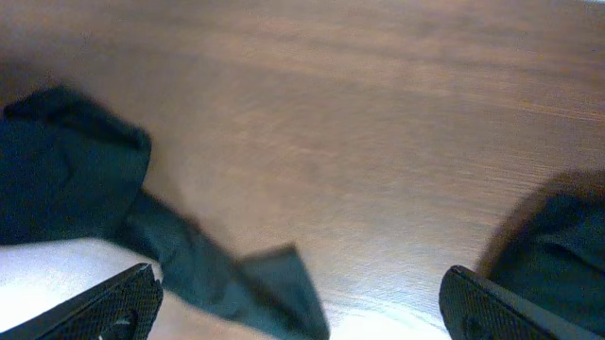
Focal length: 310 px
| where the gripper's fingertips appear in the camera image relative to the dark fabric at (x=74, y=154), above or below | below |
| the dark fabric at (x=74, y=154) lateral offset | left: 11 inches |
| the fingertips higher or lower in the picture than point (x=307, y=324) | higher |
